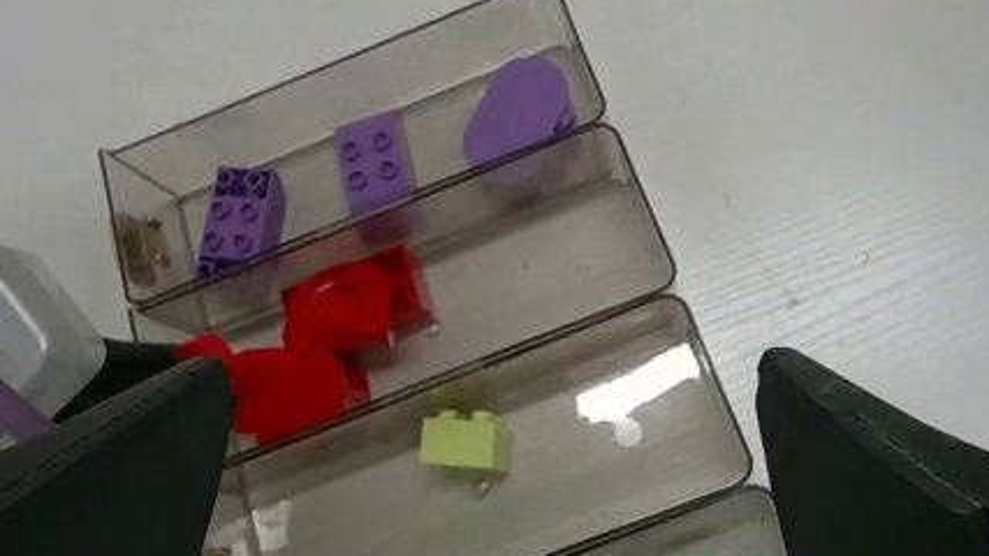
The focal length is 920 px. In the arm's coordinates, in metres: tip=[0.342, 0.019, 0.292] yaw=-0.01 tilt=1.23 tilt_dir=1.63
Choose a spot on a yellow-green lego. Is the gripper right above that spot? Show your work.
Yellow-green lego: at (475, 443)
Spot straight below the gripper: (637, 504)
Error right in the picture ~ -0.063 m
Error up in the picture ~ 0.023 m
Picture right, in the arm's axes = (cos(yaw), sin(yaw)) = (cos(-0.01), sin(-0.01)) = (1.000, -0.010)
Picture up, in the arm's axes = (-sin(yaw), cos(yaw)) = (0.010, 1.000)
Move = error right * picture right + error up * picture up = -0.063 * (1.000, -0.010) + 0.023 * (0.010, 1.000) = (-0.063, 0.024) m
New position = tip + move = (0.342, 0.019) + (-0.063, 0.024) = (0.279, 0.043) m
Length of the move = sqrt((-0.063)**2 + 0.024**2) = 0.067 m
Lined up (within 0.02 m)? 0.067 >= 0.02, so no
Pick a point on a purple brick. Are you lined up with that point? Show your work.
Purple brick: at (371, 144)
Spot straight below the gripper: (637, 504)
Error right in the picture ~ -0.118 m
Error up in the picture ~ 0.169 m
Picture right, in the arm's axes = (cos(yaw), sin(yaw)) = (cos(-0.01), sin(-0.01)) = (1.000, -0.010)
Picture up, in the arm's axes = (-sin(yaw), cos(yaw)) = (0.010, 1.000)
Move = error right * picture right + error up * picture up = -0.118 * (1.000, -0.010) + 0.169 * (0.010, 1.000) = (-0.116, 0.170) m
New position = tip + move = (0.342, 0.019) + (-0.116, 0.170) = (0.226, 0.189) m
Length of the move = sqrt((-0.116)**2 + 0.170**2) = 0.206 m
Lined up (within 0.02 m)? 0.206 >= 0.02, so no
